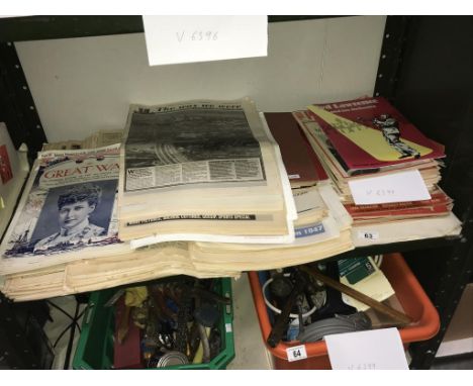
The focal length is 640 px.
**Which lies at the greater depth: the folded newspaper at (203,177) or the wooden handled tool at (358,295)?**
the wooden handled tool

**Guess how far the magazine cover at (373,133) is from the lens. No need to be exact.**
4 feet

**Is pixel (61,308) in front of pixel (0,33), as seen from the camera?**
no

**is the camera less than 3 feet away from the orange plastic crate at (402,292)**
no

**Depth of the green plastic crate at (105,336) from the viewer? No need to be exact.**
5 feet

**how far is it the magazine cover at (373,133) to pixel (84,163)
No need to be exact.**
2 feet

